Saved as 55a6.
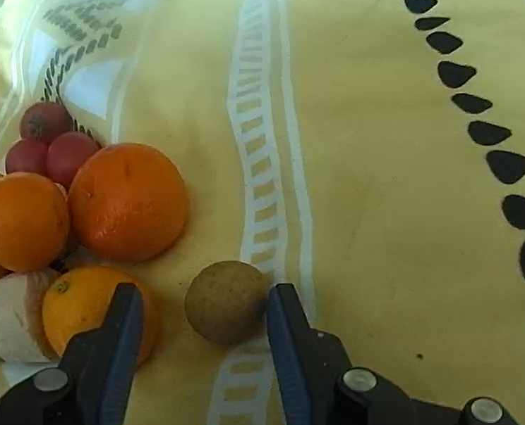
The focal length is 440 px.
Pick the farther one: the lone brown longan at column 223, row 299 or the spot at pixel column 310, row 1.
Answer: spot at pixel column 310, row 1
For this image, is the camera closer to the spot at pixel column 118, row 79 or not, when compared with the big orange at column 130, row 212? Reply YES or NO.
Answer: NO
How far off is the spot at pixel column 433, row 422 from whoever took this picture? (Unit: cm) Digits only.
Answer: 7.5
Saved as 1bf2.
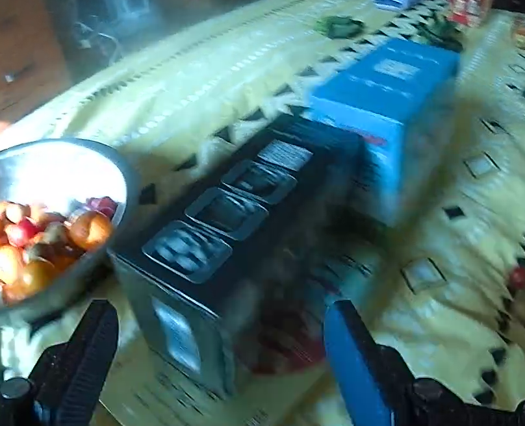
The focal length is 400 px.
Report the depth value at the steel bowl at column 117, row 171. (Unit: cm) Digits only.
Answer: 38.8
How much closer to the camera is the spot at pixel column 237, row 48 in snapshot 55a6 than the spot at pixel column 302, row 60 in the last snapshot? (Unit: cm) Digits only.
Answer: 49.2
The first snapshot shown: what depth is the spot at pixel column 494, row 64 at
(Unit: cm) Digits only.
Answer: 15.8
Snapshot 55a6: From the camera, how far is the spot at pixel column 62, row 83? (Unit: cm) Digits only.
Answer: 19.8
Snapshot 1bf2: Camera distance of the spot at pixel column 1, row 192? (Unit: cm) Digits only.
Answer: 41.7
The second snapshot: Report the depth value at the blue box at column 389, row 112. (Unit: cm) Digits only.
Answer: 26.6
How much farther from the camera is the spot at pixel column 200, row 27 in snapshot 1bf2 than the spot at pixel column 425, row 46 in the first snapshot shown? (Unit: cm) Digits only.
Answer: 73.7
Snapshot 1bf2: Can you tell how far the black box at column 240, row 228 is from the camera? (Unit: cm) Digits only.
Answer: 21.0
